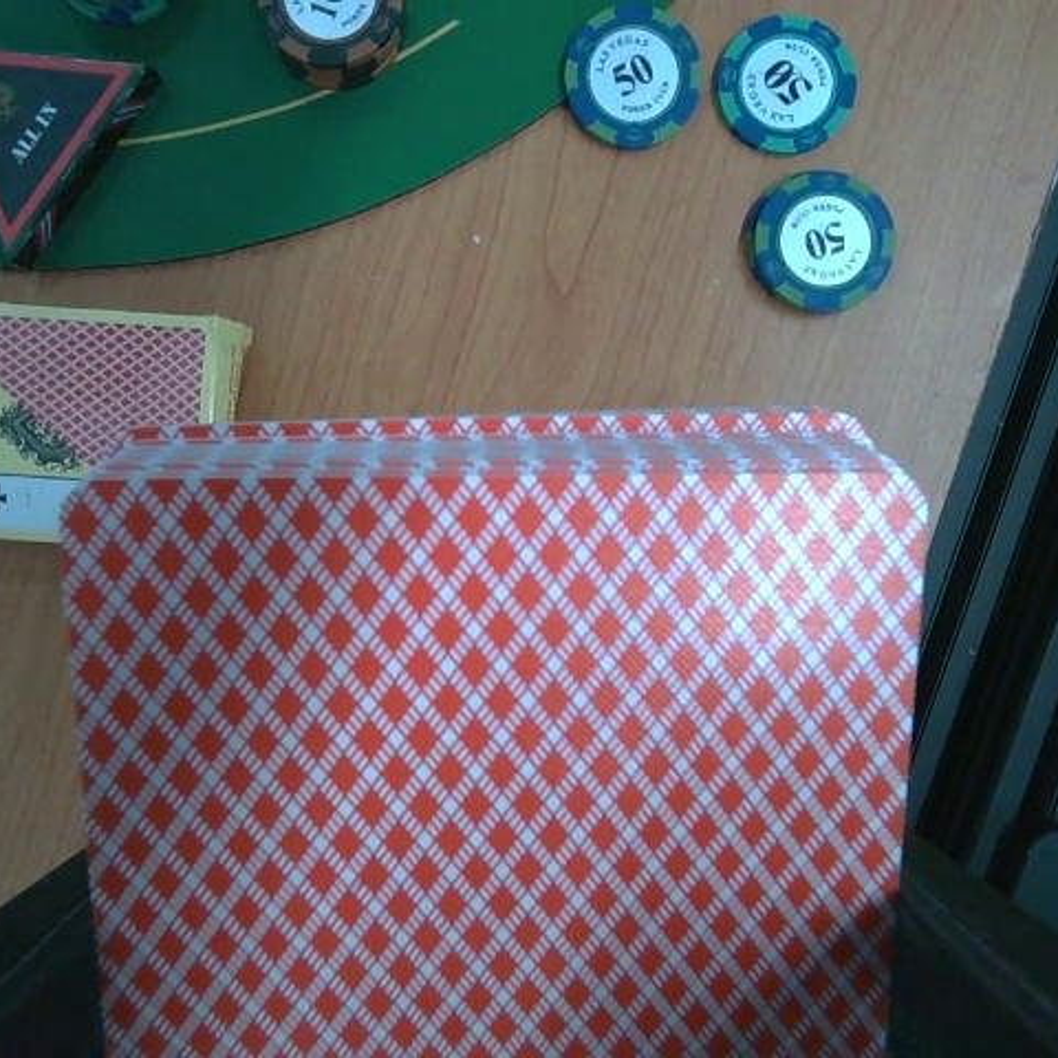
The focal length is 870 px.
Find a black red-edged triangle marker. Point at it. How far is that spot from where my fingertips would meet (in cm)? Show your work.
Where the fingertips would meet: pixel (509, 844), depth ≈ 9.5 cm
Black red-edged triangle marker: pixel (38, 122), depth ≈ 23.9 cm
Ahead = object depth - fingertip depth = 23.9 - 9.5 = 14.4 cm
Right of the fingertips ≈ -13.1 cm
Down from the fingertips ≈ -15.0 cm
Straight-line distance = √(ahead² + right² + down²) = √(14.4² + (-13.1)² + (-15.0)²) = 24.6 cm
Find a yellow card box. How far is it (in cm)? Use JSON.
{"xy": [9, 395], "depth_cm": 23.3}
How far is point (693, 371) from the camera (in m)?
0.250
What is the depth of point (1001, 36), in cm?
24.7
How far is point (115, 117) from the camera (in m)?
0.242
